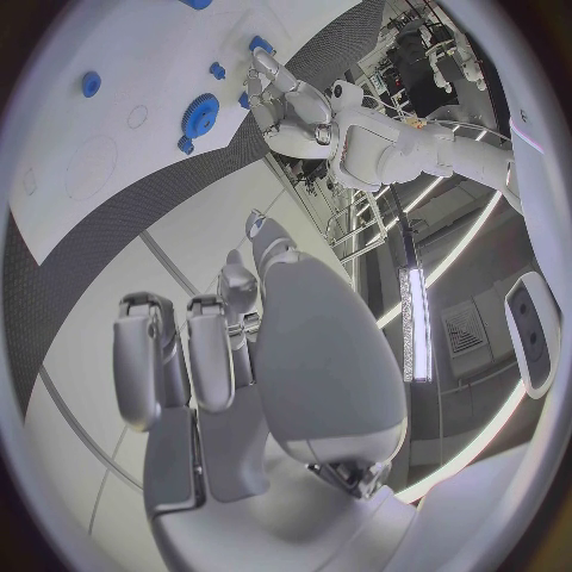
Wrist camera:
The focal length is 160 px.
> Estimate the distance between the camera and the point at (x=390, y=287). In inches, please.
94.9 inches
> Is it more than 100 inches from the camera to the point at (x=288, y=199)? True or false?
False
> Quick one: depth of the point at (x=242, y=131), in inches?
13.1 inches
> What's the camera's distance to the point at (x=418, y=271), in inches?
20.8 inches
